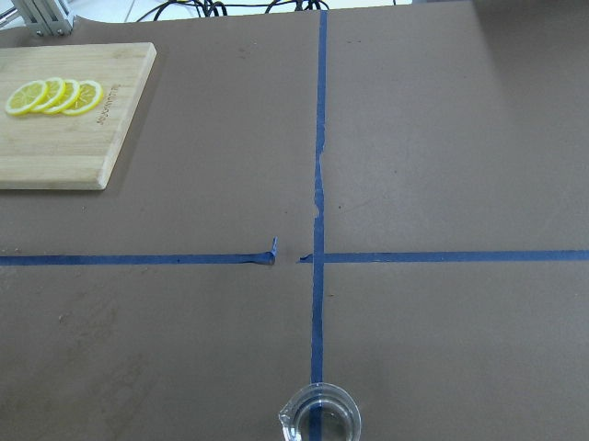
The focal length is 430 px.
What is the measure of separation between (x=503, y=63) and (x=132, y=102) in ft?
1.507

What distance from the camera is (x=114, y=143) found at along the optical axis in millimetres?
487

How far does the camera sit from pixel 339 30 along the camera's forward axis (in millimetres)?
585

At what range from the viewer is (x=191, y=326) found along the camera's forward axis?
0.378 meters

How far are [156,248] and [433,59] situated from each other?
40.6 cm

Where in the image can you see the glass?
(319, 418)

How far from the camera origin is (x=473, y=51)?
0.538m

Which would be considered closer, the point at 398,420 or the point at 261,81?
the point at 398,420

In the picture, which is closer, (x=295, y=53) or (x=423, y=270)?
(x=423, y=270)

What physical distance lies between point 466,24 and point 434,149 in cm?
22.7

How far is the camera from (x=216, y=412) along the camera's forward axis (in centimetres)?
33.8

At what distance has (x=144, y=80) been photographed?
0.556 meters

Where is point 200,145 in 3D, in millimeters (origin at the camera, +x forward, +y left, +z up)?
(494, 111, 85)

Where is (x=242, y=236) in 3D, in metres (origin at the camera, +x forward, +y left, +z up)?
(0.423, 0.053, -0.017)

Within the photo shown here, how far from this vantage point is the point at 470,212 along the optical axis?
0.415m

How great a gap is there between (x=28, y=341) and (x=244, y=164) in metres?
0.267

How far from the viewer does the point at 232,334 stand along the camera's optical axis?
0.371 metres
